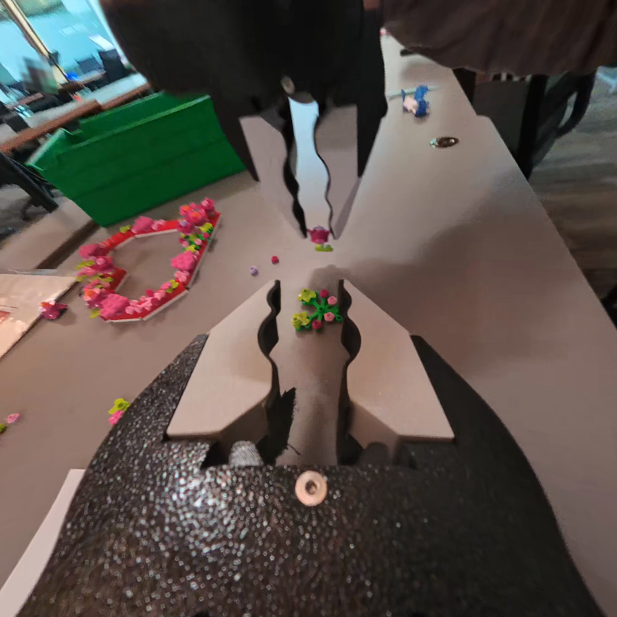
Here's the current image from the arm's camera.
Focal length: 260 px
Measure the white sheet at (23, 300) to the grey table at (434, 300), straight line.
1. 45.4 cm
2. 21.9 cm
1

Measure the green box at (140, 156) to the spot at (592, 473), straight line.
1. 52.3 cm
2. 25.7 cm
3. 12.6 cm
1

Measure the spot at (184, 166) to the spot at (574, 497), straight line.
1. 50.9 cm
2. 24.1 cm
1

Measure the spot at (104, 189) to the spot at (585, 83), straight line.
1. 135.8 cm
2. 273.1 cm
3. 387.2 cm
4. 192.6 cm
1

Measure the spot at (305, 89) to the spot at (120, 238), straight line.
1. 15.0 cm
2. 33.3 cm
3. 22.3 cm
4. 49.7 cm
2

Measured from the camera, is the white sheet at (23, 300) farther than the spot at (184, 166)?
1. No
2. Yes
1

